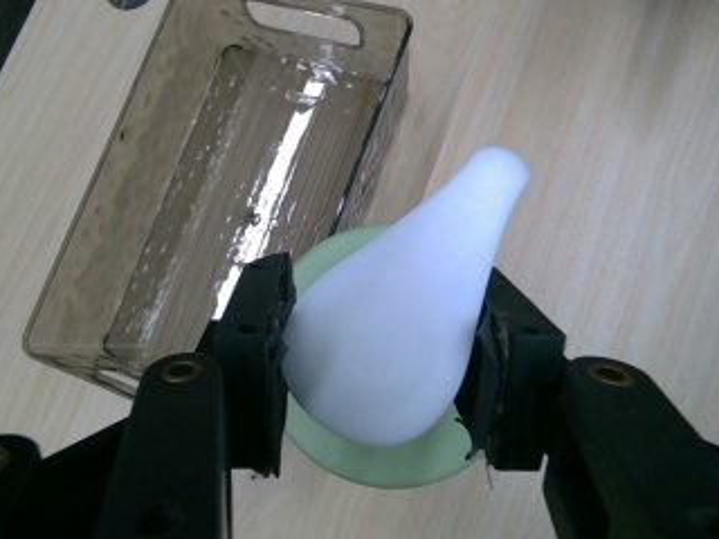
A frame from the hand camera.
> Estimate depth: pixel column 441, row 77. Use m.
~0.356 m
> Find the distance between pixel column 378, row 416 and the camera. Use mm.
~89 mm
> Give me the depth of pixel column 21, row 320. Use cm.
~35.7 cm
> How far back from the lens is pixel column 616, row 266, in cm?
~32.1 cm
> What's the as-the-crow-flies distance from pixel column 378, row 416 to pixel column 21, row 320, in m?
~0.377 m
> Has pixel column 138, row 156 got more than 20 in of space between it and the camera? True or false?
False
